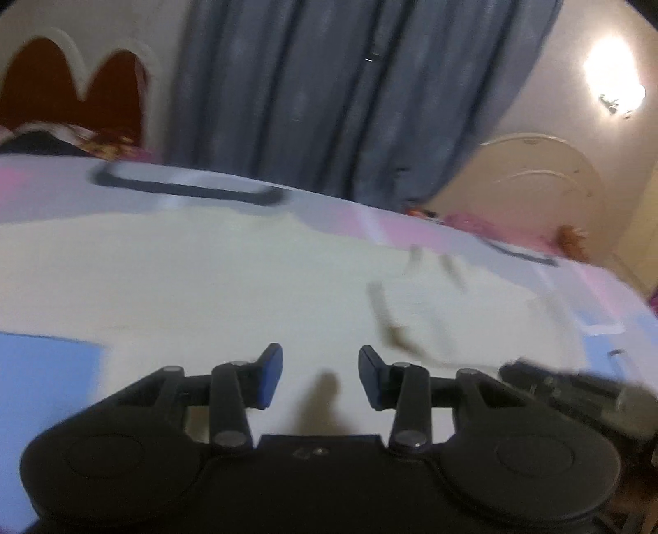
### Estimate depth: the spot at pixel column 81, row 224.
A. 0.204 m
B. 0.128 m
A. 0.204 m

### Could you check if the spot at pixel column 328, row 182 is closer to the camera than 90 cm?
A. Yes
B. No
B. No

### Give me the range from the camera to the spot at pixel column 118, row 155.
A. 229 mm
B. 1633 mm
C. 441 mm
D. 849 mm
D. 849 mm

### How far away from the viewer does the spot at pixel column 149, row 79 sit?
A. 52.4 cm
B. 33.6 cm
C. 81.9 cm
C. 81.9 cm

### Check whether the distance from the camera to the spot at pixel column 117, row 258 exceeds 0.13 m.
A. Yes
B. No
A. Yes

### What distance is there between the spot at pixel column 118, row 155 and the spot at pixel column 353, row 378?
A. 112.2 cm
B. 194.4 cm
A. 112.2 cm

